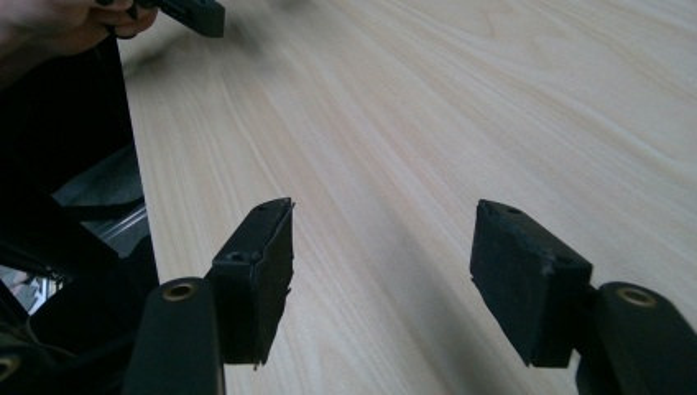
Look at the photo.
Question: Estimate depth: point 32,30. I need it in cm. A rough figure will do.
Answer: 27 cm

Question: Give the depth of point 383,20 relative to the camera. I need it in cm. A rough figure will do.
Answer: 25 cm

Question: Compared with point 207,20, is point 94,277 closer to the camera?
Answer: no

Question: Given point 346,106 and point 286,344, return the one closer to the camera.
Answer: point 286,344

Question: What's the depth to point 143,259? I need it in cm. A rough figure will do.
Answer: 35 cm

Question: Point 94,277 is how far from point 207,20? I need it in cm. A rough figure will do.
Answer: 28 cm

